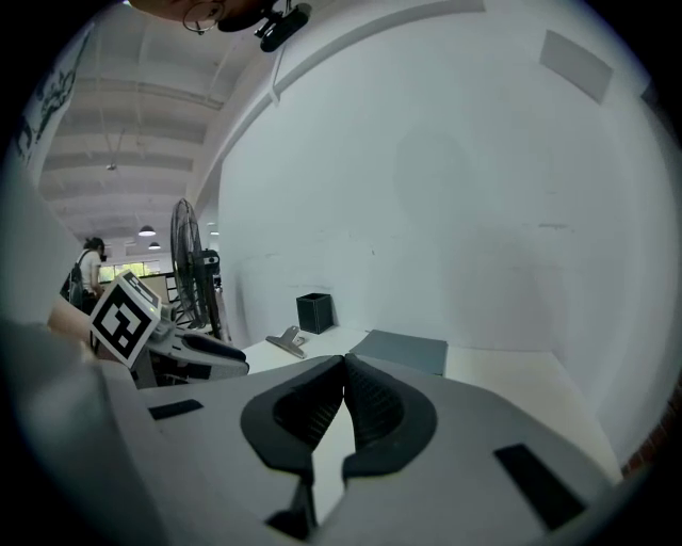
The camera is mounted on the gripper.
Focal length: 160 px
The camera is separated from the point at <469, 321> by 336 mm.
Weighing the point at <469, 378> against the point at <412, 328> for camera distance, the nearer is the point at <469, 378>.
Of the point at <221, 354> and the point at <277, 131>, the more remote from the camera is the point at <277, 131>.
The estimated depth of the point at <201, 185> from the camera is 1775 mm.
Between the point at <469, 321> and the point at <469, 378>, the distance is 141 mm.
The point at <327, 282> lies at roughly 586 mm from the camera.
